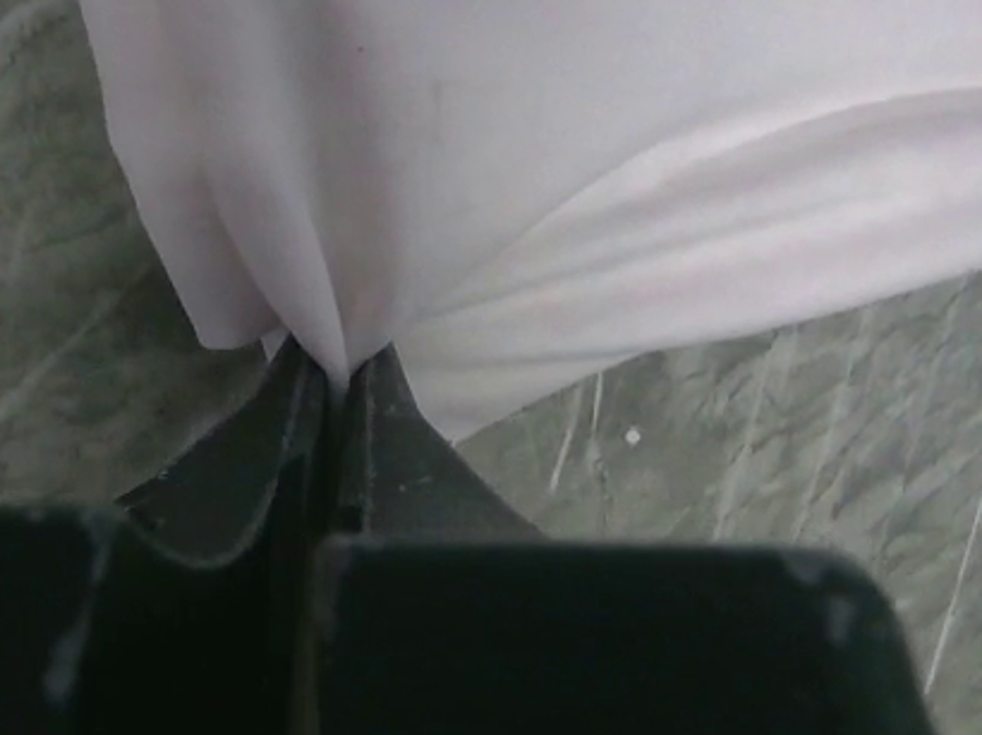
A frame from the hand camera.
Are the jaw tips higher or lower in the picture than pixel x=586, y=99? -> lower
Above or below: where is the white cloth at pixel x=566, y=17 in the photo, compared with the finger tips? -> above
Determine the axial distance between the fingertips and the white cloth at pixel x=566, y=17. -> 2.0 in
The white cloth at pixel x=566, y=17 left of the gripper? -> no
